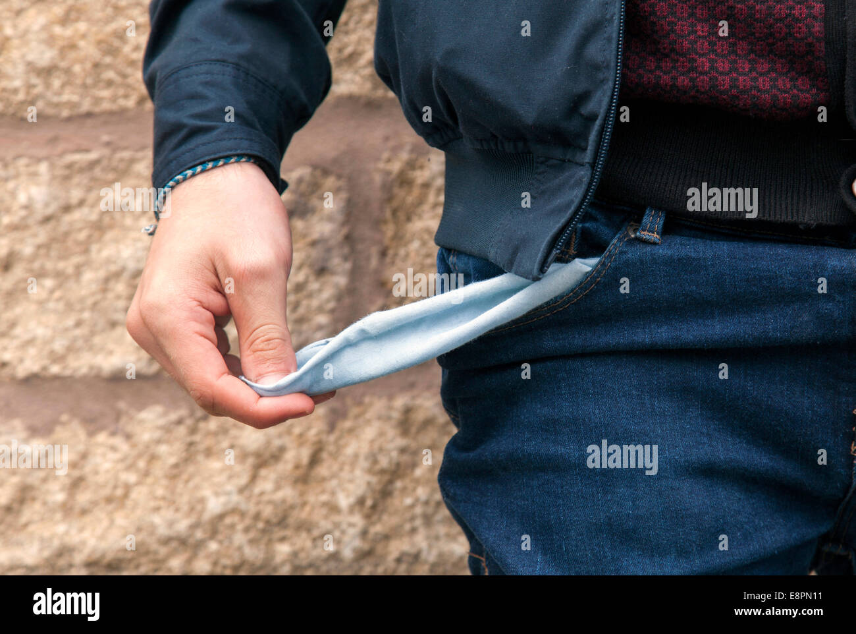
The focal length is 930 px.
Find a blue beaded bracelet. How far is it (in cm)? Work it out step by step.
Position in the image: (185, 177)
Endpoints: (143, 227), (243, 154)
Size in the image = sqrt((243 - 143)^2 + (227 - 154)^2) = 124 px
Actual size ≈ 7.5 cm
Depth = focal length * actual size / size in the image = 930 * 7.5 / 124 = 56.2 cm
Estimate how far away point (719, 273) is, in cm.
53.5
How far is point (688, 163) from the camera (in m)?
0.534
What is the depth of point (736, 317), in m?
0.539
